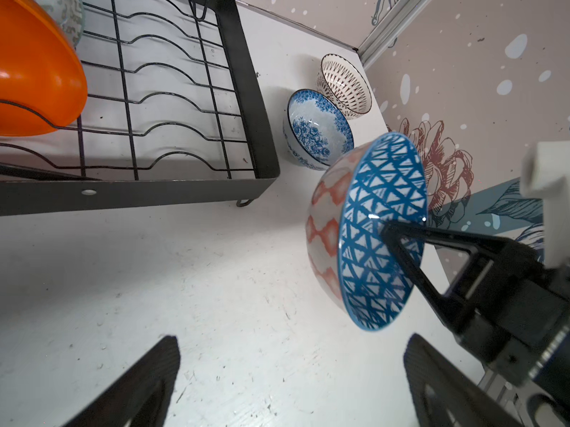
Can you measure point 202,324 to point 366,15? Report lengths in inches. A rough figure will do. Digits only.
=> 27
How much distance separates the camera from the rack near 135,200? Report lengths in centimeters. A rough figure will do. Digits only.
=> 20
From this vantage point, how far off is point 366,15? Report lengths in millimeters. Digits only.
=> 556
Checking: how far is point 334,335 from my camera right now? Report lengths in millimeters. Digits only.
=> 306
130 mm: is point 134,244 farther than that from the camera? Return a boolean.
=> true
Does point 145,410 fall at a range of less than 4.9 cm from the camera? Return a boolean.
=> false
